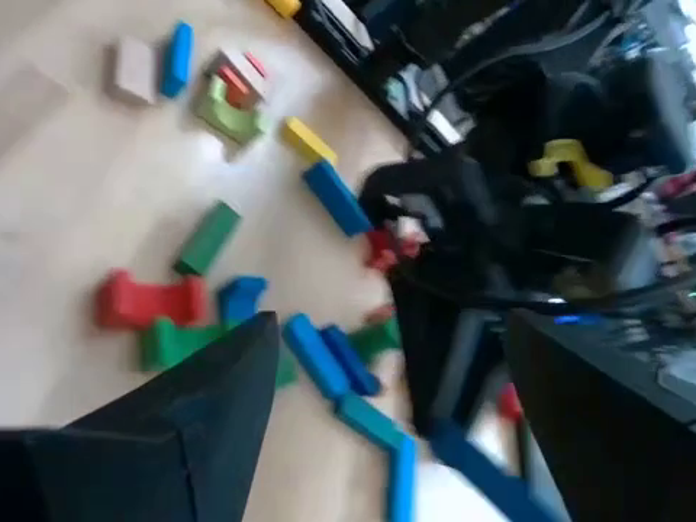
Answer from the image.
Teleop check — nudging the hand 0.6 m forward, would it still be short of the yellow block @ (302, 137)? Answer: no
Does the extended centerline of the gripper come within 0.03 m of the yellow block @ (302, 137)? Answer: no
